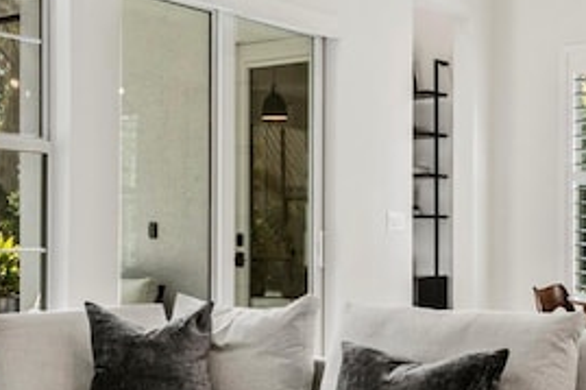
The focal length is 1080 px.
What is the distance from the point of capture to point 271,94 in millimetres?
5715

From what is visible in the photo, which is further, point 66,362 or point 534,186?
point 534,186

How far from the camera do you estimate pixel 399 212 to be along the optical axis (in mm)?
6455

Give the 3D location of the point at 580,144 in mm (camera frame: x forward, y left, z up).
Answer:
(6902, -1844, 320)

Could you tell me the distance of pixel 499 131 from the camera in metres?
7.21

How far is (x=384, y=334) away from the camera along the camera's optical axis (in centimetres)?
341

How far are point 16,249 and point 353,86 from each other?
240cm

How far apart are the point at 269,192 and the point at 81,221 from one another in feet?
4.54

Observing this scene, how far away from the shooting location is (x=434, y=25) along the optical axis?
27.3 ft

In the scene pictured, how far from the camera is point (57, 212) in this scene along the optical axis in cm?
450

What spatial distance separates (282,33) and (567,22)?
2176mm

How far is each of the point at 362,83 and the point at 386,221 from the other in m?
0.82

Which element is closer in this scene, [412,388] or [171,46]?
[412,388]

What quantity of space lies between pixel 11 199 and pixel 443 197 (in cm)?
428

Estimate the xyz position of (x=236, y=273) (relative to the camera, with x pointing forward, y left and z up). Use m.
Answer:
(5.48, 0.29, -0.40)

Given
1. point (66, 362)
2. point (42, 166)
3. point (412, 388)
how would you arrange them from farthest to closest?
point (42, 166)
point (66, 362)
point (412, 388)

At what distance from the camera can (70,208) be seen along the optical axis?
449cm

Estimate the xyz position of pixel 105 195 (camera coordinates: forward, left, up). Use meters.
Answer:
(4.64, 0.80, 0.00)

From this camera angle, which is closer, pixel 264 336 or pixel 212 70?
pixel 264 336

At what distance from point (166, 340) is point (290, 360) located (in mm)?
473

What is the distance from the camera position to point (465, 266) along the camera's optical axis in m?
7.06

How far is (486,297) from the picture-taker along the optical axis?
7118 millimetres

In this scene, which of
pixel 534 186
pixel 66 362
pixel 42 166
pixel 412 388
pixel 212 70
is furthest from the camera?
pixel 534 186
